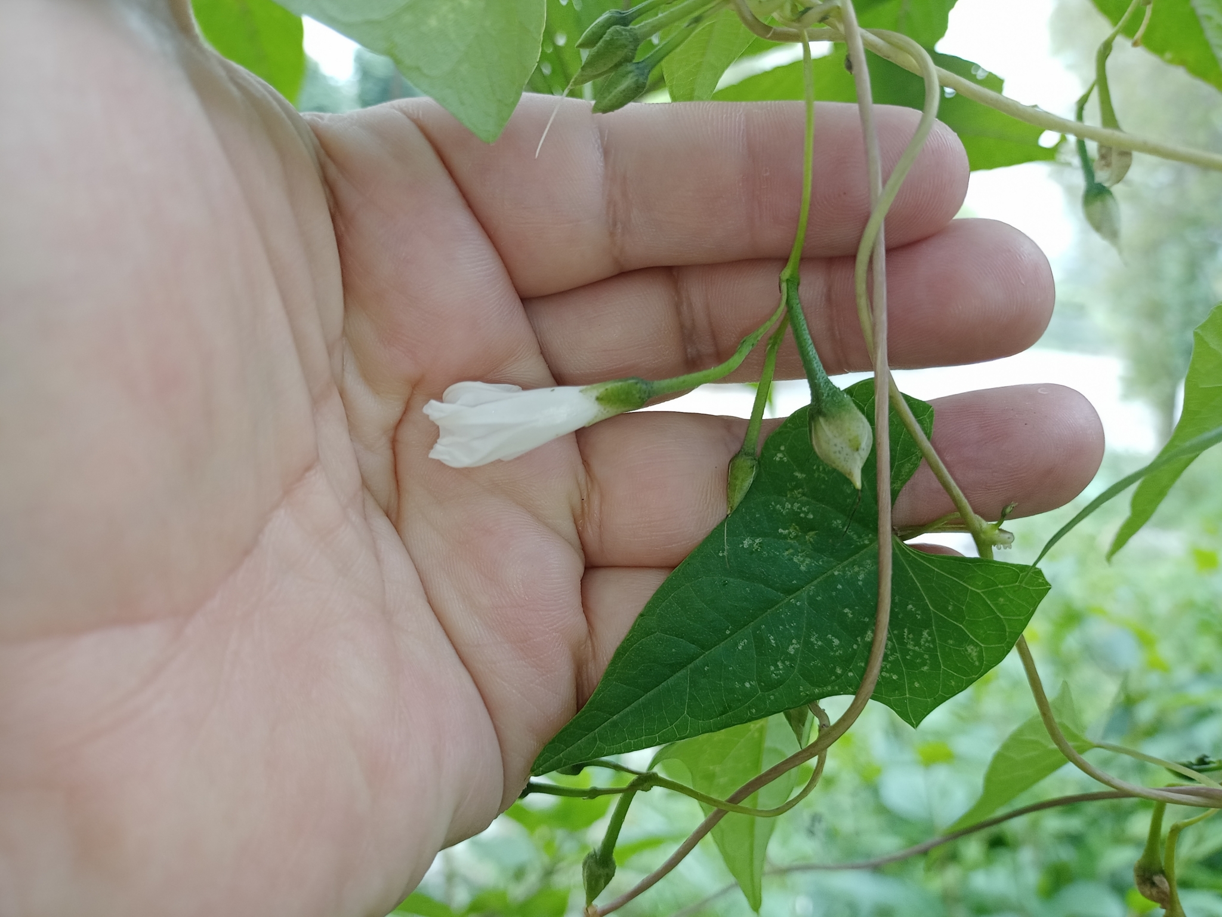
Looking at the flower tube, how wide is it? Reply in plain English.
Probably around 1.0 cm.
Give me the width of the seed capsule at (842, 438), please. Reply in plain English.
Approximately 0.8 cm.
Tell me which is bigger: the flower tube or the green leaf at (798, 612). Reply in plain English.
That's the green leaf.
